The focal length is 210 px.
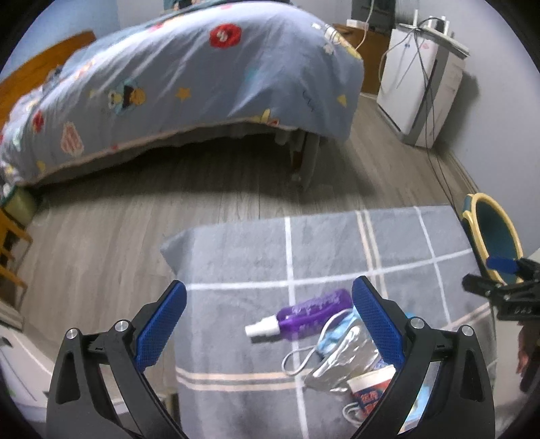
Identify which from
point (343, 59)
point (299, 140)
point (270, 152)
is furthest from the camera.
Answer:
point (270, 152)

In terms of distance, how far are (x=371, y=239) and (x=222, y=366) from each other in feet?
0.896

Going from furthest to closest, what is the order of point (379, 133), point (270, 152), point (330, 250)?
point (379, 133) > point (270, 152) > point (330, 250)

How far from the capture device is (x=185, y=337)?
217 mm

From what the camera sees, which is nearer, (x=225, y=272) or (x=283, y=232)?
(x=225, y=272)

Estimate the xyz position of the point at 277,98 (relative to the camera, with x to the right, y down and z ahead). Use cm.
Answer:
(1.6, -28.8, 42.1)

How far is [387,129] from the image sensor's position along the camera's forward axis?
903 millimetres

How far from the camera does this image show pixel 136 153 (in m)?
0.602

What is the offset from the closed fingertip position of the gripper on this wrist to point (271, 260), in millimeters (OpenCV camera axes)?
(2, 15, 148)

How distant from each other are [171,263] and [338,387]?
0.310 metres

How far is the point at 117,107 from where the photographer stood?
42.4 centimetres

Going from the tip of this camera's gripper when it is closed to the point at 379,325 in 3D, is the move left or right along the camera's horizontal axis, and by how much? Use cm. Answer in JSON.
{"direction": "right", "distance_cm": 4.7}

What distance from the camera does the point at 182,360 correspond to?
0.200 m

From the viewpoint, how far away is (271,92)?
1.354 feet

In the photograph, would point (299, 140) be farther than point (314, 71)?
Yes

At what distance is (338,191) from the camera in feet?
2.139

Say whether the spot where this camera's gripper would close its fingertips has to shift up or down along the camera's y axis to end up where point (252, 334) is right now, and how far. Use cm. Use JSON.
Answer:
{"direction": "down", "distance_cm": 9.0}

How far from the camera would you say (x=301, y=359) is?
0.681 feet

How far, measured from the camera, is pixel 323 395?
179 millimetres

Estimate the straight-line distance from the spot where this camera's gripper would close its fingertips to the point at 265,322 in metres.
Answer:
0.113

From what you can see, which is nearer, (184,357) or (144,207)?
(184,357)

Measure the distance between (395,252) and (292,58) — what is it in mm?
455

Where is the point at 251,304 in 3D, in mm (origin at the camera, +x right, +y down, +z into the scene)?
(-24, 102, 246)

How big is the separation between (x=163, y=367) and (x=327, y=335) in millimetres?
424

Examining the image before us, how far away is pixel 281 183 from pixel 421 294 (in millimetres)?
526

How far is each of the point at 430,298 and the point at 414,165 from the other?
75.6cm

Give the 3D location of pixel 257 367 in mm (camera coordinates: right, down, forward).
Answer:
(-16, 169, 202)
